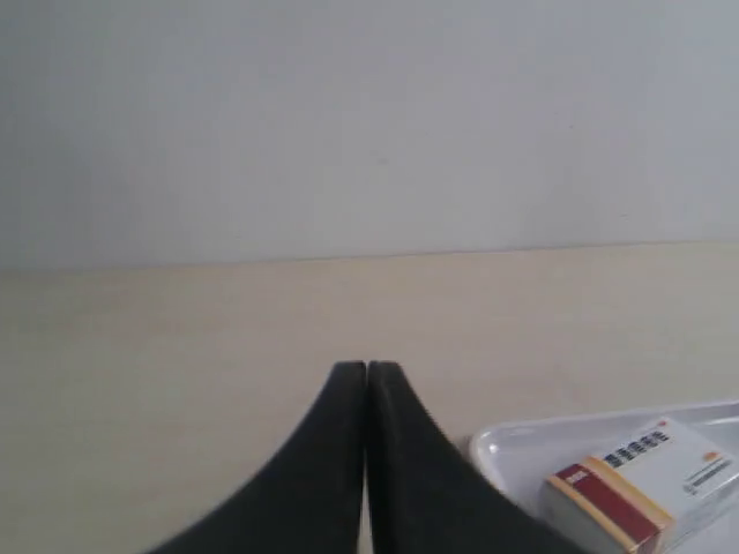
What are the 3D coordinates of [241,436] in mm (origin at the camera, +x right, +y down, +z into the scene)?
(-98, 145, 448)

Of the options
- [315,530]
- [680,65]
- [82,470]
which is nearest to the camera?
[315,530]

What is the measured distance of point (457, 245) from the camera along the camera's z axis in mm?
768

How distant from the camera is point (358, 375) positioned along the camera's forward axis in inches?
4.24

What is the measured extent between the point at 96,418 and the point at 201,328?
0.481 feet

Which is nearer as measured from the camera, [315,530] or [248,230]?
[315,530]

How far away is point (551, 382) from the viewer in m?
0.51

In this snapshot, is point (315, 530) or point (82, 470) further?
point (82, 470)

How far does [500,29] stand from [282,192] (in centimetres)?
31.6

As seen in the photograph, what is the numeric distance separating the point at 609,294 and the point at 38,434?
1.941 feet

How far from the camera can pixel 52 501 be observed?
39.0 centimetres

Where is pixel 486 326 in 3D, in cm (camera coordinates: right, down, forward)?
(12.6, 7.9, 60.2)

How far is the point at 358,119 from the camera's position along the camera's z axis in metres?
0.67

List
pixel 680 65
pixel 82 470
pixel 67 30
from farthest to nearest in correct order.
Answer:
1. pixel 680 65
2. pixel 67 30
3. pixel 82 470

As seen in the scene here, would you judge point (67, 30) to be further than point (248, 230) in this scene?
No

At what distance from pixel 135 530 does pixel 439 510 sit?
0.37 metres

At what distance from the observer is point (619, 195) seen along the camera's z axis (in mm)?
774

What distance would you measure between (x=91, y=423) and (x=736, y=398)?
53.5 centimetres

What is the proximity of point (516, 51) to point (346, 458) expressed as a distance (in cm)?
66.6

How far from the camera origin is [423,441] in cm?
8.5

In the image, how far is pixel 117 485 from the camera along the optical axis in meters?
0.40

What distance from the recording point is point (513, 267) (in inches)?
28.91

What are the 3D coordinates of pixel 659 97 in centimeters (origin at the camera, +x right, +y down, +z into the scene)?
(36.7, -19.3, 72.1)
